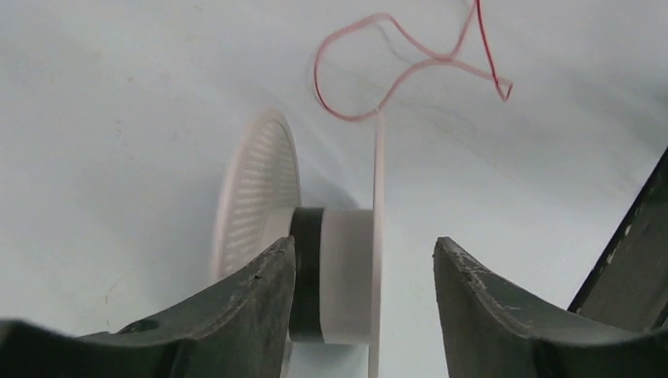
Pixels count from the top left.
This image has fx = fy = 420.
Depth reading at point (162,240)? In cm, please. 37.9cm
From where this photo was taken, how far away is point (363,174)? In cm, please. 38.5cm
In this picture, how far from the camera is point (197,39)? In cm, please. 44.9cm
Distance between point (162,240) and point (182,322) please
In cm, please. 32.6cm
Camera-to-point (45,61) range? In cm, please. 45.3cm
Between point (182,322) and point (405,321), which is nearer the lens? point (182,322)
